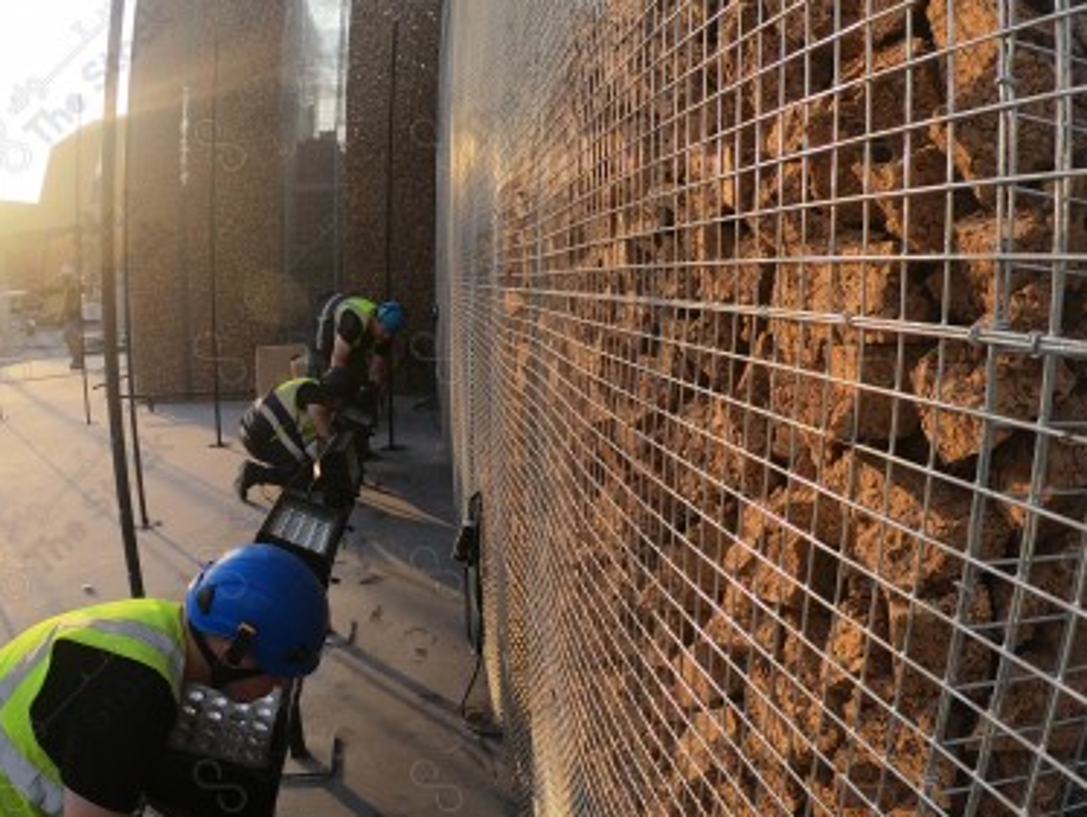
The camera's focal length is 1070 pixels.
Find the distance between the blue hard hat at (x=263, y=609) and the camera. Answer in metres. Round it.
Seen from the camera, the blue hard hat at (x=263, y=609) lies at a depth of 2.01 metres.
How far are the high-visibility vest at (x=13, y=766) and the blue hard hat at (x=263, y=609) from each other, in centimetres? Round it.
The distance separating the high-visibility vest at (x=13, y=766) and the blue hard hat at (x=263, y=609) is roughly 51 centimetres.
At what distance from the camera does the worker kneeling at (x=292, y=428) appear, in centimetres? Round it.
From the viewpoint of this photo, the worker kneeling at (x=292, y=428) is 474 centimetres away.
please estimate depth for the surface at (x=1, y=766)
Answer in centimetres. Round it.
The camera is separated from the surface at (x=1, y=766) by 194 centimetres.
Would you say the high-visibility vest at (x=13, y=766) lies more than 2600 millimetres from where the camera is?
no
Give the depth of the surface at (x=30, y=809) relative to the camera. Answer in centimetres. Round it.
In camera coordinates, the surface at (x=30, y=809) has a depth of 195 centimetres.
